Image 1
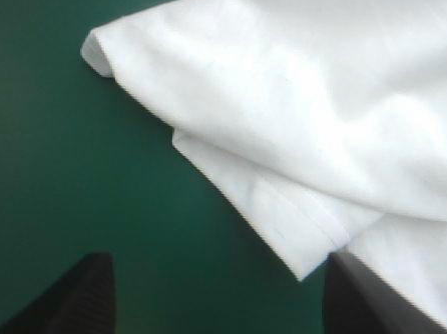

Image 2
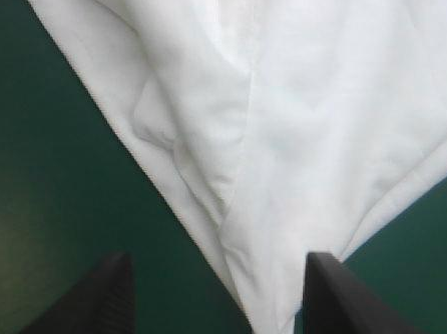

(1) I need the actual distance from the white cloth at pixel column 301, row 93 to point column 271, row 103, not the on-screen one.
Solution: around 16 mm
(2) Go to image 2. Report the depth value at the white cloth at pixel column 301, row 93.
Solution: around 248 mm
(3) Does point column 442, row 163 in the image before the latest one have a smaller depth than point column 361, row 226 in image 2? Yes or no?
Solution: yes
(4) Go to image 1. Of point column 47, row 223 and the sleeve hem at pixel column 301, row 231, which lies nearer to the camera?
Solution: the sleeve hem at pixel column 301, row 231
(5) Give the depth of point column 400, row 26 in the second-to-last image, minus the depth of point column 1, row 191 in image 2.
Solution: -62 mm
